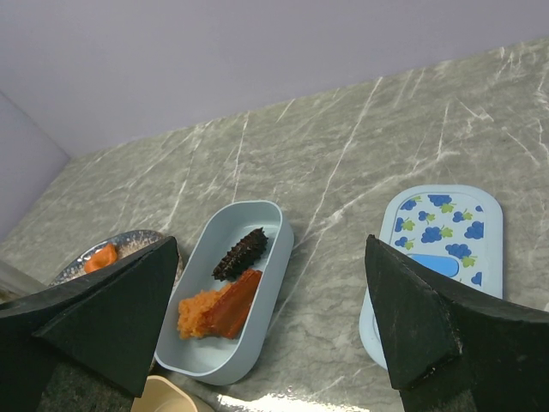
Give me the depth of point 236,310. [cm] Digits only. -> 32.2
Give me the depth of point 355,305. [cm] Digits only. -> 30.4
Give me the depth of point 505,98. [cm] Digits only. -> 39.2
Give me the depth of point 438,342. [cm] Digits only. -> 7.8
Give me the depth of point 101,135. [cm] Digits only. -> 78.8
